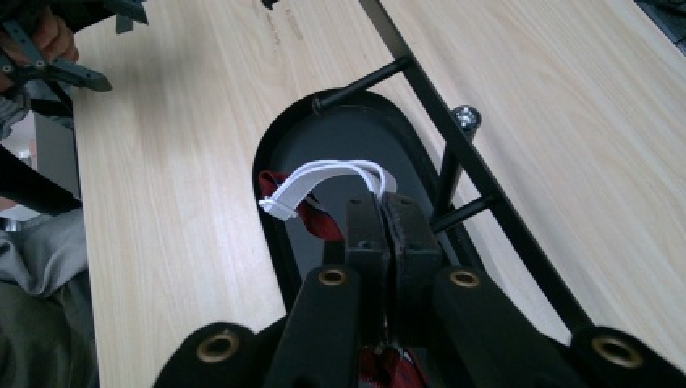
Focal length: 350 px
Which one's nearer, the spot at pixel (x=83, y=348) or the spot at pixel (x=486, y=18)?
the spot at pixel (x=486, y=18)
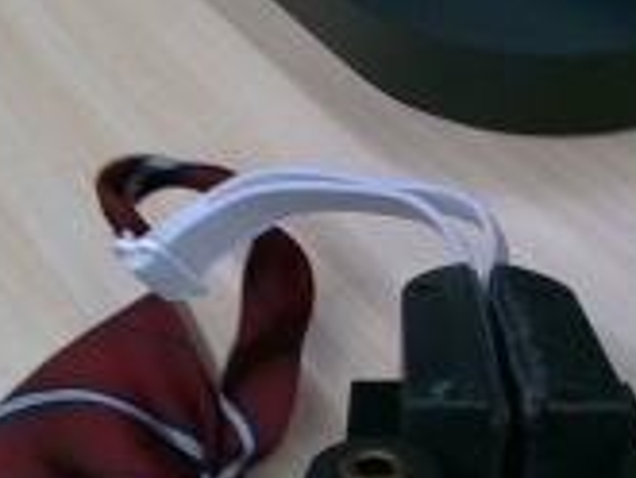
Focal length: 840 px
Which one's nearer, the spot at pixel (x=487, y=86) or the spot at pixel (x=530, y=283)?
the spot at pixel (x=530, y=283)
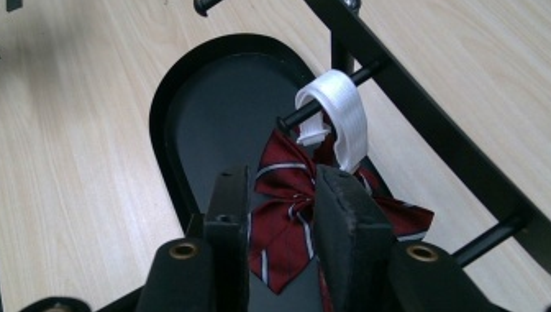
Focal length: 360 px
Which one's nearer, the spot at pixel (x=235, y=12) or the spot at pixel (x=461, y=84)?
the spot at pixel (x=461, y=84)
